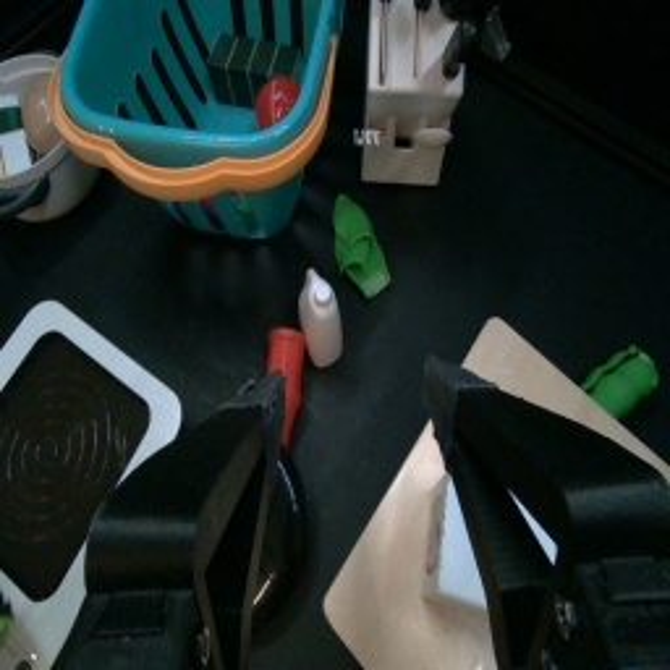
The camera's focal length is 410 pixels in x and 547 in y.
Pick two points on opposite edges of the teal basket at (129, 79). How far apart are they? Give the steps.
True span: about 19.1 cm
Edges: (58, 87), (323, 87)
Span in the image = 323 - 58 = 265 px
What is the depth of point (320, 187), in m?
0.427
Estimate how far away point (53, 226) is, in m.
0.419
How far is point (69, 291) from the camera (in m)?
0.390
